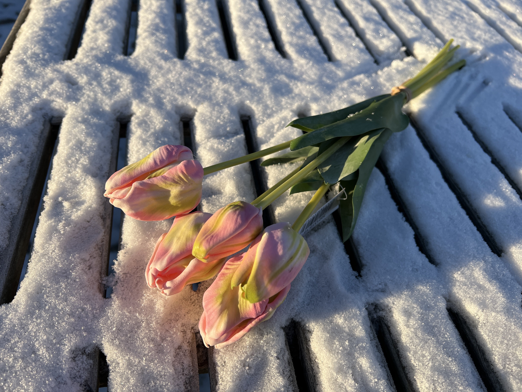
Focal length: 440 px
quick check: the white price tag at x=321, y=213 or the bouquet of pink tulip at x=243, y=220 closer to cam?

bouquet of pink tulip

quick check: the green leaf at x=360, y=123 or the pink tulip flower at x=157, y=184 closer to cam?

pink tulip flower

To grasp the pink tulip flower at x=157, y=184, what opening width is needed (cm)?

5.7

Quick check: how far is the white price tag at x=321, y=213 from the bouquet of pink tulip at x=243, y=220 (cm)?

13.6

